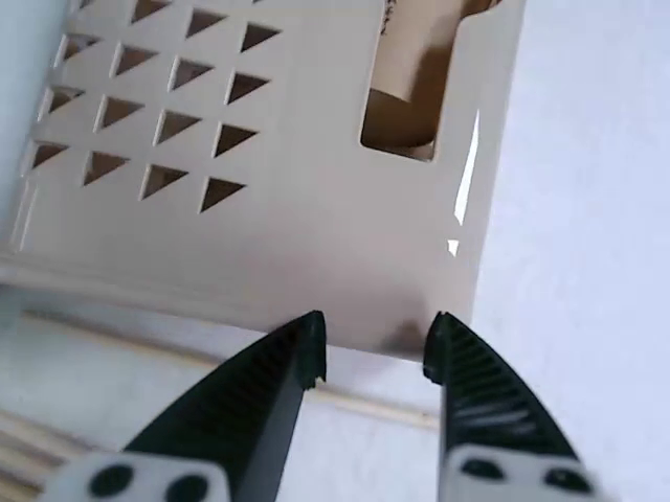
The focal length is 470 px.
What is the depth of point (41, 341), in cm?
17.1
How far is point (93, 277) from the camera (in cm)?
13.9
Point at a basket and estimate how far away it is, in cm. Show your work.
Location: (273, 252)
Opposite edges: (42, 106), (493, 184)
Span in pixels = √((493 - 42)² + (184 - 106)²) = 458 px
True span ≈ 14.3 cm
Distance from the camera = focal length × true span / span in pixels = 470 × 14.3 / 458 = 14.7 cm
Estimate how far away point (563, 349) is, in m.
0.194
